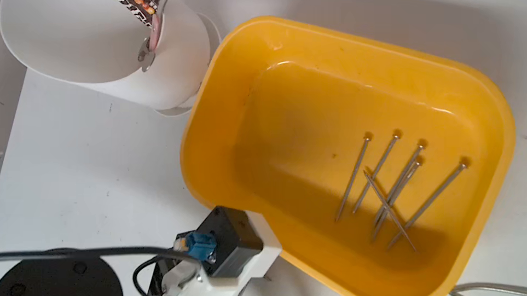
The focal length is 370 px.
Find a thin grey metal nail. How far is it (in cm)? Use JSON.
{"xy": [366, 133], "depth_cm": 32.3}
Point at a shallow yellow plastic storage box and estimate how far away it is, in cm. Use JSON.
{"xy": [303, 87], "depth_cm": 35.8}
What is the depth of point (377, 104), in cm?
32.2
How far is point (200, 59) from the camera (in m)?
0.376
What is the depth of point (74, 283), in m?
0.166
